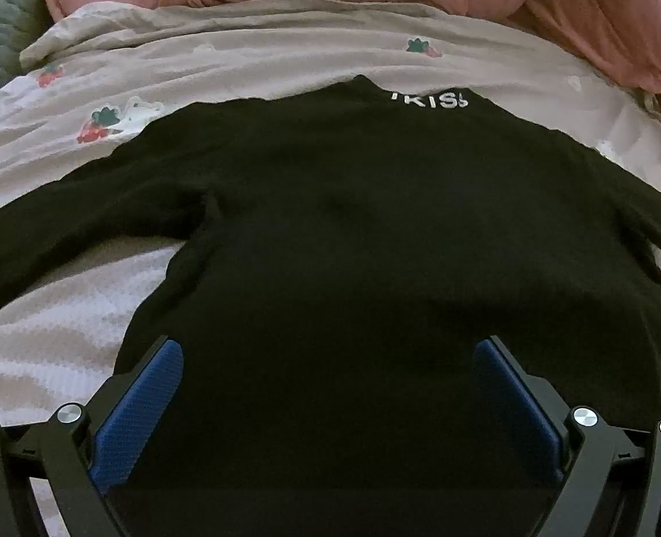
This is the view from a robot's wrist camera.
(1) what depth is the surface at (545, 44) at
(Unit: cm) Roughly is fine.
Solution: about 47 centimeters
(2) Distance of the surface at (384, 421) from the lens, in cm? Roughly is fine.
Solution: about 15 centimeters
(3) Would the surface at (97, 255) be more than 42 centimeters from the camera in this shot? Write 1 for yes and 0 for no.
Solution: 0
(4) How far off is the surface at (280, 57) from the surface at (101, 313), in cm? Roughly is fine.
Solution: about 36 centimeters
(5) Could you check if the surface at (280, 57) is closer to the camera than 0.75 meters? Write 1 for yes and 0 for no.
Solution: 1
